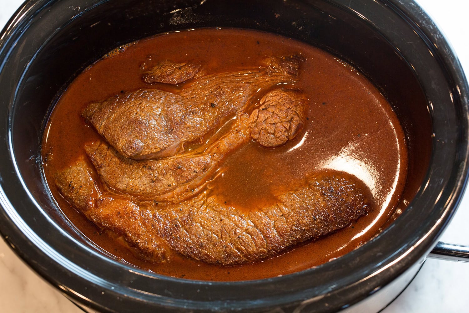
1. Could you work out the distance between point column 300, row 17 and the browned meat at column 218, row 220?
Approx. 170 mm.
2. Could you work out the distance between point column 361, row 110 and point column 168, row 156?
Approx. 154 mm.
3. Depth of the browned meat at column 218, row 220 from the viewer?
Approx. 468 mm.
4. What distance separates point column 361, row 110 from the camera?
Approx. 503 mm.
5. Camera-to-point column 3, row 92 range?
Approx. 443 mm.
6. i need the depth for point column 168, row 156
Approx. 487 mm.
